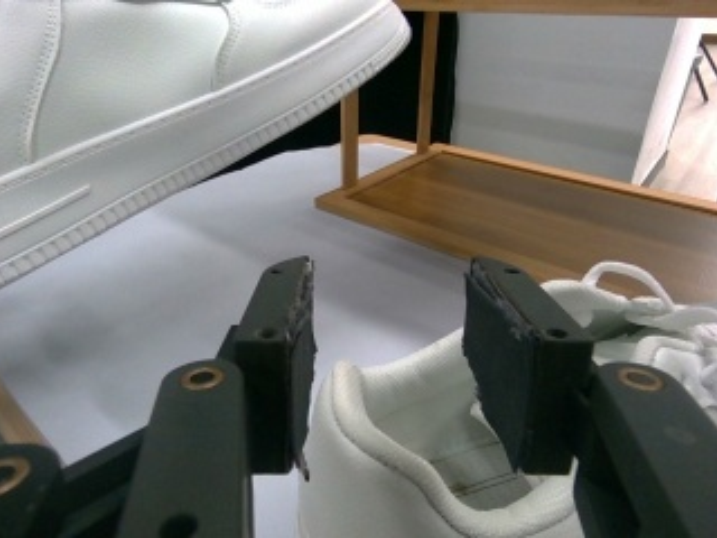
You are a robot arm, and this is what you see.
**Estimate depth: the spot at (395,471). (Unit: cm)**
12.2 cm

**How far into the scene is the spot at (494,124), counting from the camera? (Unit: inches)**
78.3 in

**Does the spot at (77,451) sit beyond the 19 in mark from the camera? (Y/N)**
N

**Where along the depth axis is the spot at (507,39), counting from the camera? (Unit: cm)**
182.3 cm

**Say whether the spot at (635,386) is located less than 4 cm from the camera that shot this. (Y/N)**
N

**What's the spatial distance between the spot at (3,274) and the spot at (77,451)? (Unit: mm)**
113 mm

